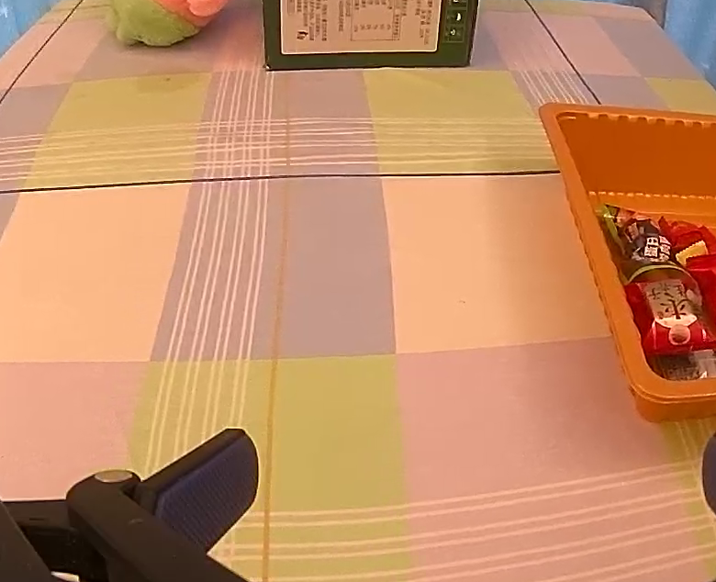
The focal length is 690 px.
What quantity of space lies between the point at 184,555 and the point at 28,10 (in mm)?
1335

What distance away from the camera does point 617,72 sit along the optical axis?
66.2 centimetres

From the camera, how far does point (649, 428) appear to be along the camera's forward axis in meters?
0.360

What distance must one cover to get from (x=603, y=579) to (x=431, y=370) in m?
0.154

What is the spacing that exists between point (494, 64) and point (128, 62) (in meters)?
0.377

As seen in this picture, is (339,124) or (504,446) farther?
(339,124)

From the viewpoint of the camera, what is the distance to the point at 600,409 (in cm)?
37.0

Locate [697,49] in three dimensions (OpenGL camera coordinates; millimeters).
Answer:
(504, 372, -907)

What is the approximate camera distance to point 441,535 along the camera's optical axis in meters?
0.320

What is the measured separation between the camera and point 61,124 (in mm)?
577

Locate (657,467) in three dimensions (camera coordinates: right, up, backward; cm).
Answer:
(16.0, -9.8, -34.1)

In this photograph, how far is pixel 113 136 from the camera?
0.561 meters

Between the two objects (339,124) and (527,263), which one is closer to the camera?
(527,263)

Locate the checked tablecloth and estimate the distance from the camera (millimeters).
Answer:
[280,276], 446 millimeters

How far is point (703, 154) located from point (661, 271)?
6.76 inches

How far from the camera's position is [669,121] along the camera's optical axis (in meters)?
0.479

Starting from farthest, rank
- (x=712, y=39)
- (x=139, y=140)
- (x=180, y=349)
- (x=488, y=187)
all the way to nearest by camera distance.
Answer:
(x=712, y=39) > (x=139, y=140) > (x=488, y=187) > (x=180, y=349)

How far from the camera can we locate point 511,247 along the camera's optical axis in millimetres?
469
